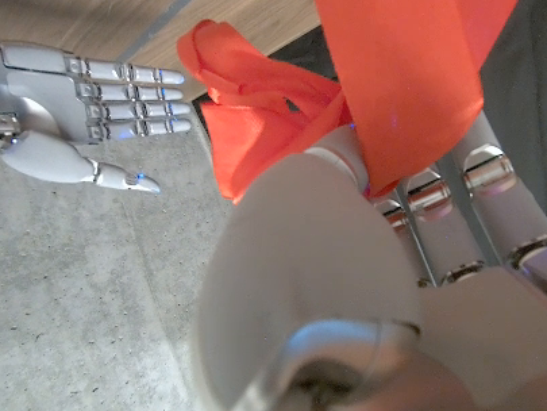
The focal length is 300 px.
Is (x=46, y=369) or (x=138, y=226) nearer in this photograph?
(x=46, y=369)

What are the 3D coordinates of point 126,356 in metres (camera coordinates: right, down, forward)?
(-0.334, 0.329, 0.786)

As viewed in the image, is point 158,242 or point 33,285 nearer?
point 33,285

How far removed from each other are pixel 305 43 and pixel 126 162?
21.07 inches

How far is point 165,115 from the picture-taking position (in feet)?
1.424

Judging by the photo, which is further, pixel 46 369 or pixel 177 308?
pixel 177 308

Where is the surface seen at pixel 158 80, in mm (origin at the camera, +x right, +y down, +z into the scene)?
(-140, -147, 425)

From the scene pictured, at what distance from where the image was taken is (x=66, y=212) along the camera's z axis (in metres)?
0.760

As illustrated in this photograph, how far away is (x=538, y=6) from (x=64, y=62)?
0.674 meters

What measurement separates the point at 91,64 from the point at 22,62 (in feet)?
0.183

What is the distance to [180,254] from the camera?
92.4 centimetres

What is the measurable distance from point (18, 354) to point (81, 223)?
0.820 feet

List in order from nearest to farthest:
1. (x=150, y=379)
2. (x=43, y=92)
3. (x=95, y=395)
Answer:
(x=43, y=92), (x=95, y=395), (x=150, y=379)

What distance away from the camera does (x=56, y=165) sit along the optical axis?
1.155 ft

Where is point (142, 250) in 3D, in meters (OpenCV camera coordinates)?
(-0.323, 0.108, 0.853)

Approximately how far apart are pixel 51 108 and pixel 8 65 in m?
0.041

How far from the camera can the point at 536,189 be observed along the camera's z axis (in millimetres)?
494

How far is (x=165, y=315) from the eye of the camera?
2.836 feet

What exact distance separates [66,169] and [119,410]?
62.4 cm

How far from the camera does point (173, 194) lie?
3.093 ft

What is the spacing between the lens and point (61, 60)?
354 millimetres

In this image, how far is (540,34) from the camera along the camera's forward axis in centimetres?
43.6

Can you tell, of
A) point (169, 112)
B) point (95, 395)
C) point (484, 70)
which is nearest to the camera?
point (169, 112)
